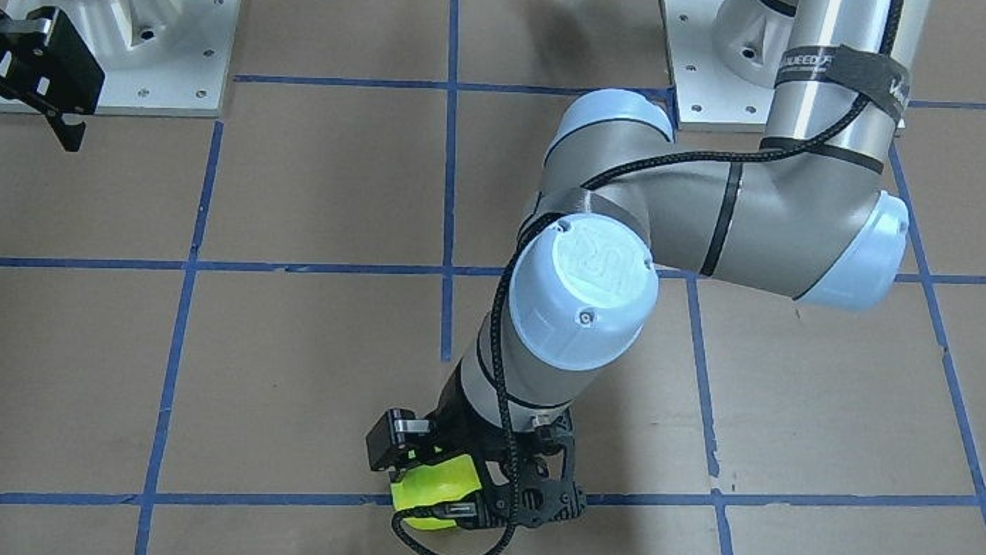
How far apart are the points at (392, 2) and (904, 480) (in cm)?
76.8
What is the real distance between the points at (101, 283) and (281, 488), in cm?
28.5
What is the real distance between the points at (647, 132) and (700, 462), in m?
0.367
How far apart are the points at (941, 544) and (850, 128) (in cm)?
44.3
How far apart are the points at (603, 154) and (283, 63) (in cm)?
63.0
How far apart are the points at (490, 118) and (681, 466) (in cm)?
44.4
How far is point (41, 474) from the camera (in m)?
0.846
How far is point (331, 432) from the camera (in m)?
0.877
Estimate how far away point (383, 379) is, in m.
0.909
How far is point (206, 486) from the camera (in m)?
0.851
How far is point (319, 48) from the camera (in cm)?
110.5
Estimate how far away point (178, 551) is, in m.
0.823
